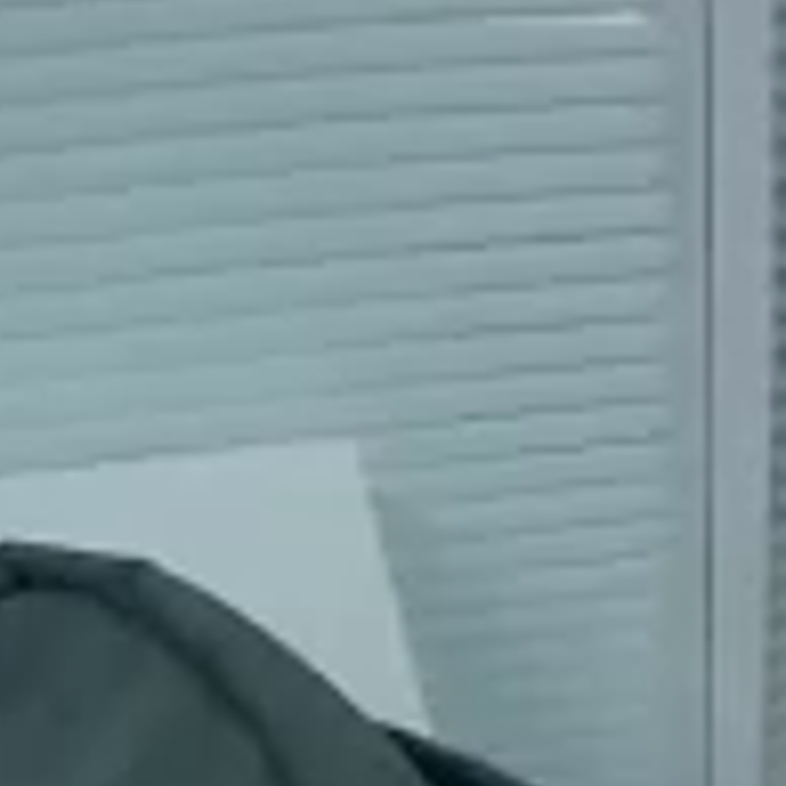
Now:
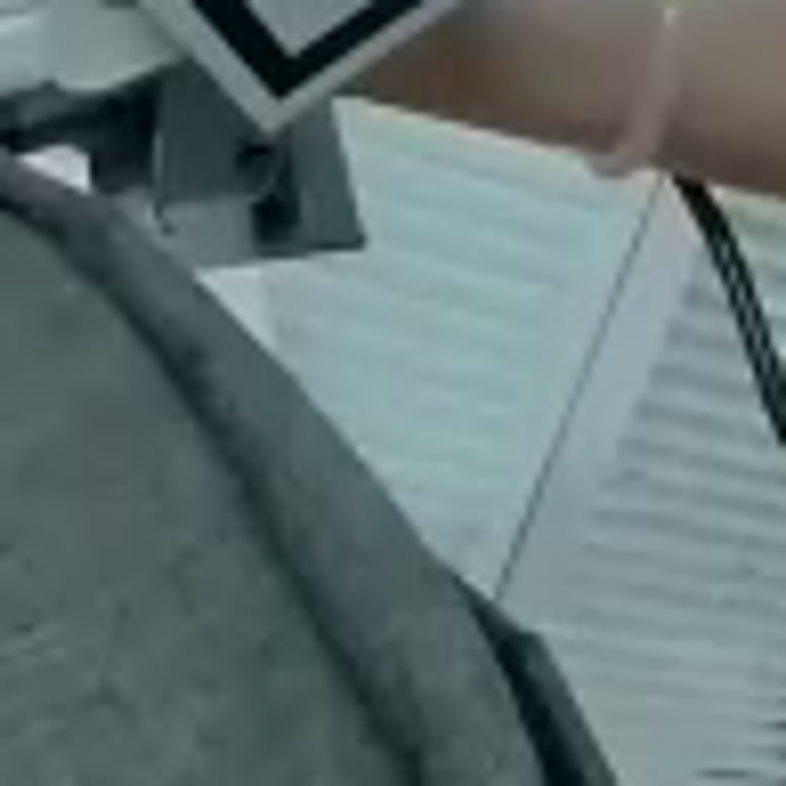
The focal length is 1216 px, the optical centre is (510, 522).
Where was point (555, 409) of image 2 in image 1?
[720, 471]
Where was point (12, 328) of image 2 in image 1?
[86, 684]
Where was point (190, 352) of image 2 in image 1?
[213, 656]
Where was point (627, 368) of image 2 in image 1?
[772, 409]
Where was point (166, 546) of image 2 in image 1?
out of view
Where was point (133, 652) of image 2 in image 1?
out of view
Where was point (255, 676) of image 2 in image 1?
out of view
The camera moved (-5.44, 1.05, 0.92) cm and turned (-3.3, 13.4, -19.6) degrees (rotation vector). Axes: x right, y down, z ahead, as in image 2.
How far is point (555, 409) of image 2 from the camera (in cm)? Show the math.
In image 1: (720, 471)
Lens distortion: small
Without the rotation = (720, 471) rotated by (3.3, -13.4, 19.6) degrees = (456, 428)
Parallax in x = 456 − 555 = -99 px
Pixels from centre = 456 − 510 = -54 px
Depth = (focal length × move right − pixels from centre × move ahead) / parallax = (1216 × (-5.44) − (-54) × 0.92) / (-99) = (-6615.04 − (-49.68)) / (-99) = -6565.36 / (-99) = 66.3 cm
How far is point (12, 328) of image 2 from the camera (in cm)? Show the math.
In image 1: (86, 684)
Lens distortion: too large to triangulate
Depth by eye ≈ 20.3 cm
